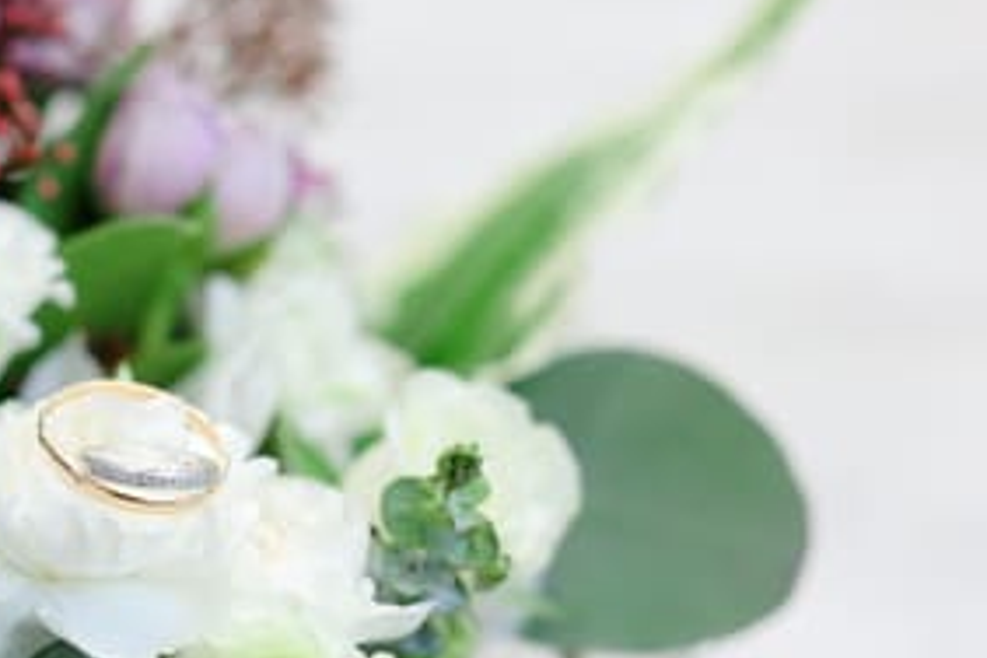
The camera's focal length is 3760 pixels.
In reality, the round green leaf located at (663, 505) is 3.9 cm wide.
Along its longest axis, the gold wedding ring located at (131, 453) measures 2.0 cm.
Of the gold wedding ring located at (131, 453) and the round green leaf located at (663, 505), the camera is farther from the round green leaf.
In the real scene, the gold wedding ring located at (131, 453) and the round green leaf located at (663, 505) are separated by 12.4 cm, point to point.
